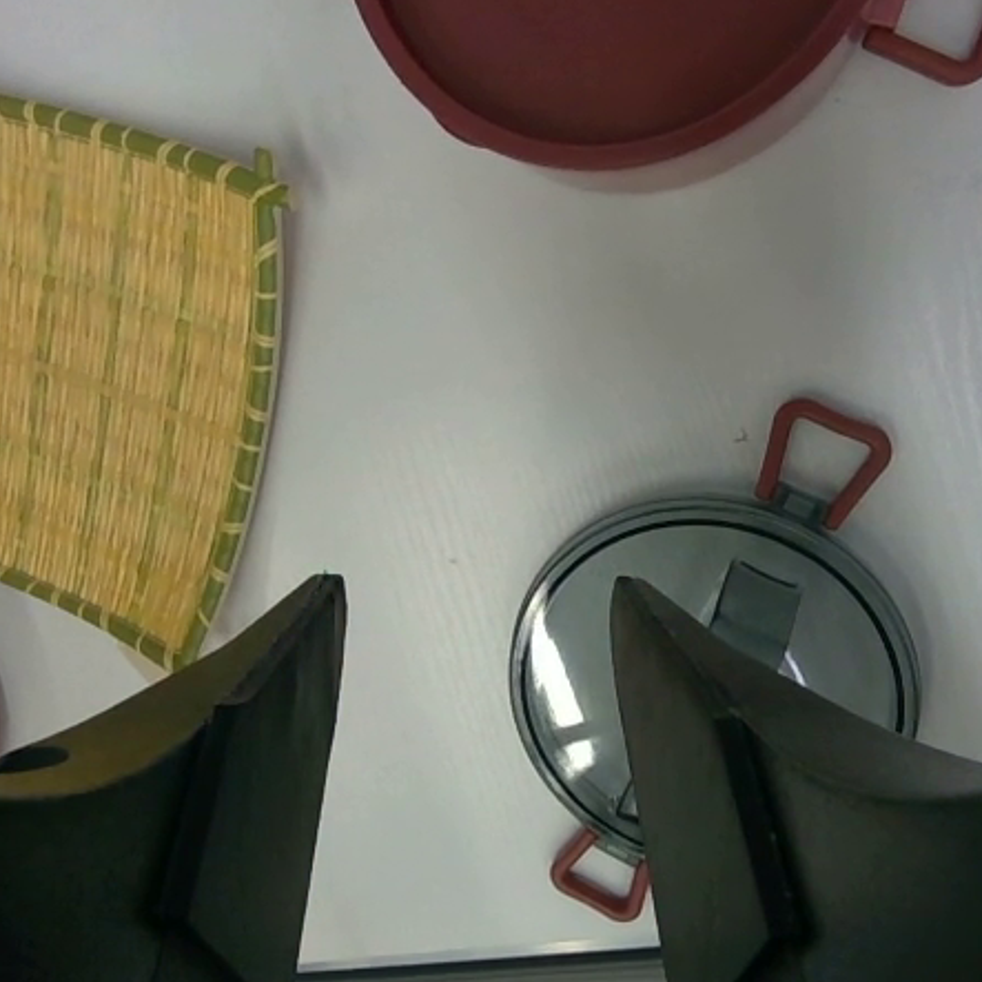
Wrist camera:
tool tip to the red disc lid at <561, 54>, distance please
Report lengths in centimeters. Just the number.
15.6
